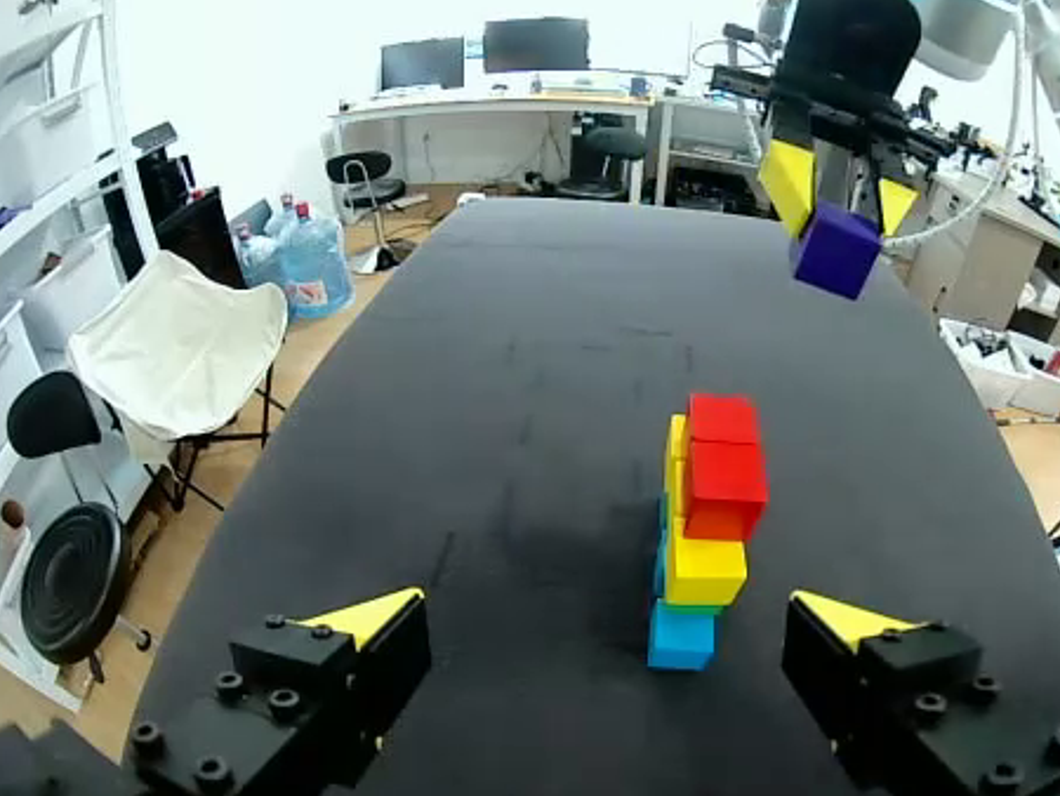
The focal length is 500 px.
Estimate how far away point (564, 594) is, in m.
0.280
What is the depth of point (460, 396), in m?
0.400
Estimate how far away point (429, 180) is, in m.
3.131
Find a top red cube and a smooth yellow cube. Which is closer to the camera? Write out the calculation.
Top red cube: pixel (714, 418), depth ≈ 22.3 cm
Smooth yellow cube: pixel (705, 571), depth ≈ 19.6 cm
Compare the depths: 19.6 < 22.3
Closer to the camera: smooth yellow cube
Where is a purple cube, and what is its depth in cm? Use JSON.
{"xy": [835, 253], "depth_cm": 17.9}
